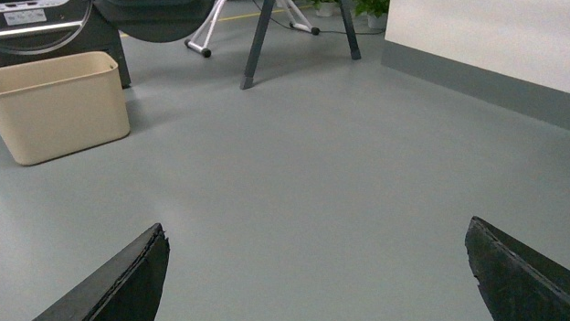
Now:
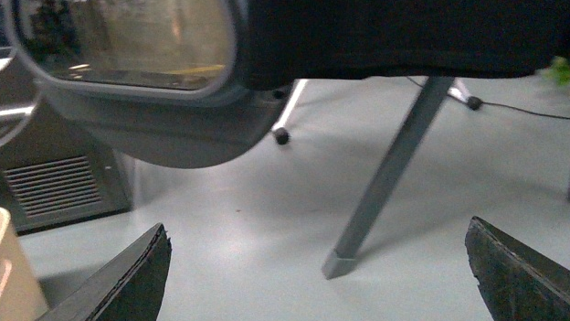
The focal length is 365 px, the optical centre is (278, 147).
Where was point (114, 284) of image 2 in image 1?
on the gripper
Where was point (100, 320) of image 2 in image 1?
on the gripper
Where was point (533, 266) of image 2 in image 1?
on the gripper
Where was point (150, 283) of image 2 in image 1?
on the gripper
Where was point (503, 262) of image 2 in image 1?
on the gripper
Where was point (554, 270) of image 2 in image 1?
on the gripper
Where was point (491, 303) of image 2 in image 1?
on the gripper
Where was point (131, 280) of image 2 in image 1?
on the gripper
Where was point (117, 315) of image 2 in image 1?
on the gripper
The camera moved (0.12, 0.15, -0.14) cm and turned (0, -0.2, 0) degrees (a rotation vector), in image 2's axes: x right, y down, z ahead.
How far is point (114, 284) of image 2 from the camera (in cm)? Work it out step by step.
Match in image 1: it moves with the camera, so can't triangulate
Depth by eye ~ 7.4 cm
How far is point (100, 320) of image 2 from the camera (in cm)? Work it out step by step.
Match in image 1: it moves with the camera, so can't triangulate
Depth by eye ~ 6.8 cm
